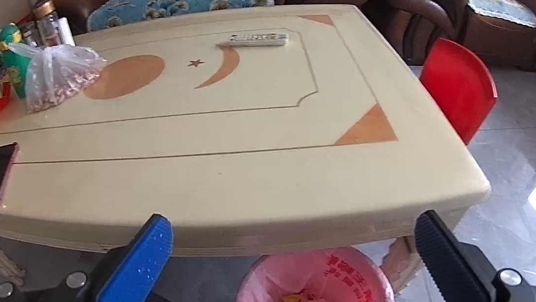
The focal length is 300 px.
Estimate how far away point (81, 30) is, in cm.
123.7
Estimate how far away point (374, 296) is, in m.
0.470
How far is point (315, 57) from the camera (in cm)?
64.7
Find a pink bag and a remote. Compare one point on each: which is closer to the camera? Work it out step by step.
Pink bag: pixel (343, 278), depth ≈ 55.5 cm
Remote: pixel (272, 39), depth ≈ 68.6 cm
Depths: 55.5 < 68.6
Closer to the camera: pink bag
